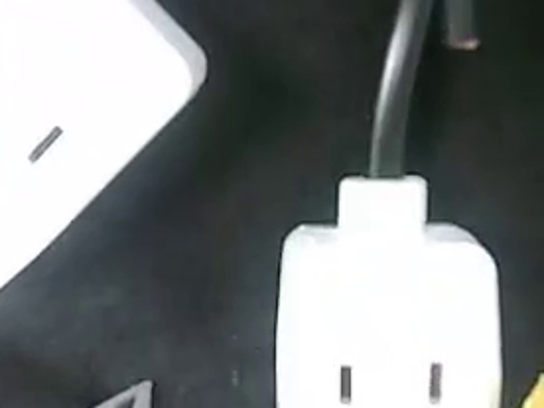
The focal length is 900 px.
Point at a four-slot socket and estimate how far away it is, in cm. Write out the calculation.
Pixel: (387, 405)
Edge pixels: (276, 383), (499, 383)
Size in pixels = 499 - 276 = 223 px
True size ≈ 2.8 cm
Distance from the camera = focal length · true size / size in pixels = 900 · 2.8 / 223 = 11.3 cm
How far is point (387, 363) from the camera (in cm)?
11.4
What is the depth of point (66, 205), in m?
0.114
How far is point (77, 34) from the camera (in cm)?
10.7
